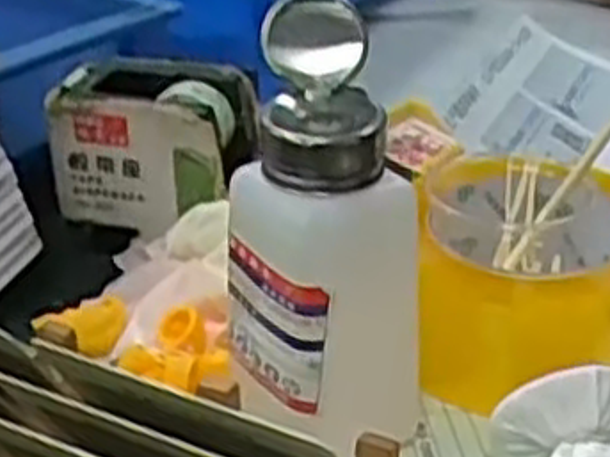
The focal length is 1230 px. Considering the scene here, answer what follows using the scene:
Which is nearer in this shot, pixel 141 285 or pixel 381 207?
pixel 381 207

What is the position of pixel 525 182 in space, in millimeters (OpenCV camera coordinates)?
(88, -19, 487)

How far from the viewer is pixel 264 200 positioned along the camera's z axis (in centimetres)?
39.0

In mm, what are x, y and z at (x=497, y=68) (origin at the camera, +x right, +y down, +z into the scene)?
(99, -83, 628)

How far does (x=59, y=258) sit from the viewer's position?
1.842 ft

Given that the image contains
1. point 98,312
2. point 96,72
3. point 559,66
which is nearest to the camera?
point 98,312

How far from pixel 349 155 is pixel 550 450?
120 mm

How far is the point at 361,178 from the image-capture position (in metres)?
0.383

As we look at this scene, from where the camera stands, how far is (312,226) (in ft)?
1.268

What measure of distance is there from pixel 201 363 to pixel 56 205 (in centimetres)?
13.3

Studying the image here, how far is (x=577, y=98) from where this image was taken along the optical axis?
0.649 metres

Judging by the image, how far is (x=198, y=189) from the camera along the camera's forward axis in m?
0.522

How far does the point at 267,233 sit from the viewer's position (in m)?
0.393

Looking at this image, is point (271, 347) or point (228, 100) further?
point (228, 100)

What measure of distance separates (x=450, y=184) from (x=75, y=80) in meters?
0.169

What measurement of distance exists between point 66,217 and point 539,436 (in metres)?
0.247

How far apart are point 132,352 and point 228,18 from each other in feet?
0.781

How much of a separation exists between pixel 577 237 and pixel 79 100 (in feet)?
0.705

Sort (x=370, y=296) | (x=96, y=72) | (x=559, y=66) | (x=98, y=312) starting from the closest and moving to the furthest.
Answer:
(x=370, y=296) → (x=98, y=312) → (x=96, y=72) → (x=559, y=66)

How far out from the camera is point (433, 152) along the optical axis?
0.629 m

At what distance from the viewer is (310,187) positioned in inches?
14.85

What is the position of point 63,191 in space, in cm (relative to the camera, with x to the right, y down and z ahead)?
(-10.5, -1.6, 54.3)
